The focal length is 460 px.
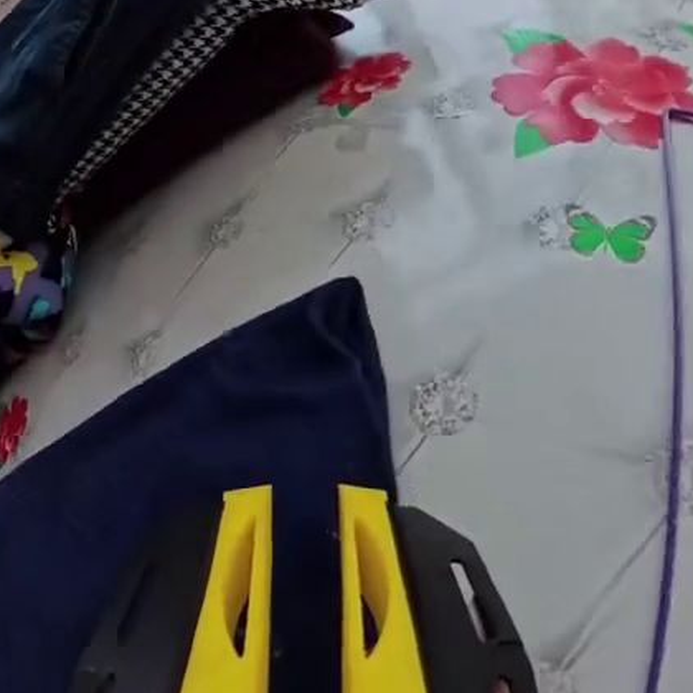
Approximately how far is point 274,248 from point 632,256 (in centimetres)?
24.5

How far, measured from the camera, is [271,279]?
34.9cm

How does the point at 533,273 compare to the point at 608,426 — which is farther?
the point at 533,273

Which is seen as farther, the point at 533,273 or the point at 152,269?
the point at 152,269

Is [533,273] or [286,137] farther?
[286,137]

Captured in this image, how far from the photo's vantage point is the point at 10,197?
1.202 feet

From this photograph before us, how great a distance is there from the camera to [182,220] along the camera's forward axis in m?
0.44

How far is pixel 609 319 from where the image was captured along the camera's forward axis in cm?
23.8

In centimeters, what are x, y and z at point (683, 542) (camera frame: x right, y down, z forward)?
(16.2, 7.5, 17.4)

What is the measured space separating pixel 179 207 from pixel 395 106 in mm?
224

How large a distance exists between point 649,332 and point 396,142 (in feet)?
0.75

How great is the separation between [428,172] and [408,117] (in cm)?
7.2

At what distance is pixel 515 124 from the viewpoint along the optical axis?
0.33 metres

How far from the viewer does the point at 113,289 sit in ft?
1.46

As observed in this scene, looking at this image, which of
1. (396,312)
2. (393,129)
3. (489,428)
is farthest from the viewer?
(393,129)

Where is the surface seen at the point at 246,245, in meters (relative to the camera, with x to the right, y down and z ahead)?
(-0.078, -0.085, 0.379)

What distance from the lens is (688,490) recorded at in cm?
18.4

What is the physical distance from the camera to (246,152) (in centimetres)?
43.9

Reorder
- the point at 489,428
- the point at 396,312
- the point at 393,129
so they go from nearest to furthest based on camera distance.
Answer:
the point at 489,428
the point at 396,312
the point at 393,129

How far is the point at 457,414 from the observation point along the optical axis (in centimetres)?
24.6

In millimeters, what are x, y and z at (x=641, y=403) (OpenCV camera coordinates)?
(149, 18, 212)

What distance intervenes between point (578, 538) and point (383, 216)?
23.8 centimetres

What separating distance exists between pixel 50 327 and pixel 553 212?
476 millimetres
